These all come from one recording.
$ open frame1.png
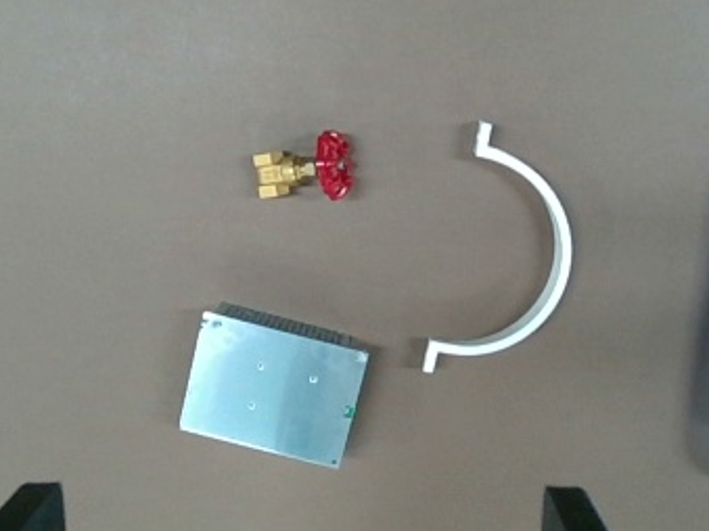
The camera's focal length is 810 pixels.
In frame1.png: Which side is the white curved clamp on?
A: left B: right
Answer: B
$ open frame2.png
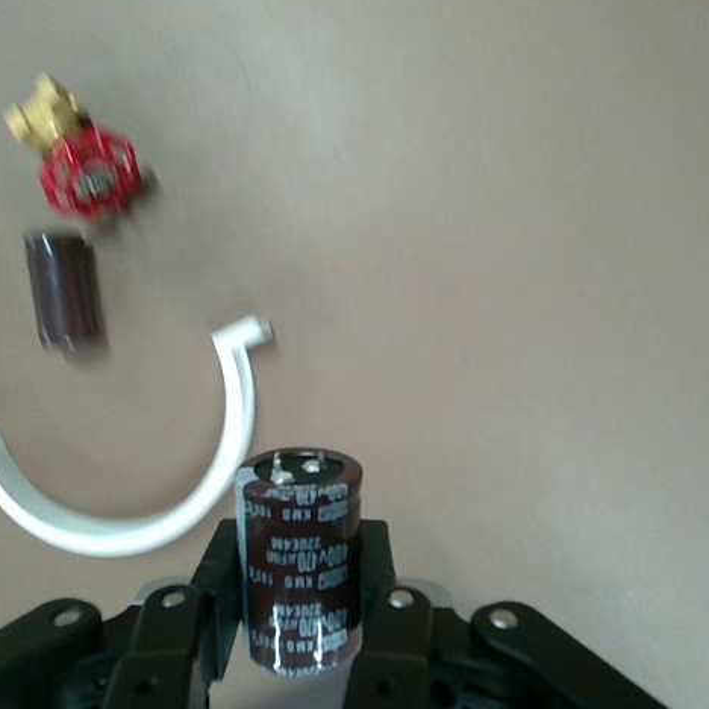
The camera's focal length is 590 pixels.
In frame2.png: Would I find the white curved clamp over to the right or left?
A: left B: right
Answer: A
